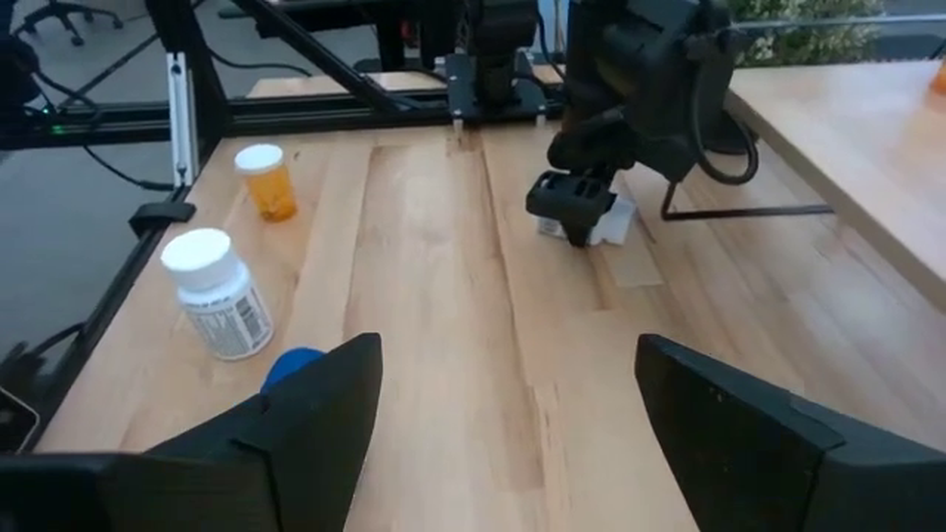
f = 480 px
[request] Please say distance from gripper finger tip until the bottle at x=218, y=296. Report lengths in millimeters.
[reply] 277 mm
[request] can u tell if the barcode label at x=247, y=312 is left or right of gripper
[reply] Left
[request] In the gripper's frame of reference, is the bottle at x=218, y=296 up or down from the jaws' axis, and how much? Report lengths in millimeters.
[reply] Down 73 mm
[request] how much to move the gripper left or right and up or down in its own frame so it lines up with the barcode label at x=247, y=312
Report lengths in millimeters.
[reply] Left 170 mm and down 93 mm
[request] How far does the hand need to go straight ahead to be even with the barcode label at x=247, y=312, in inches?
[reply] 8.4 in
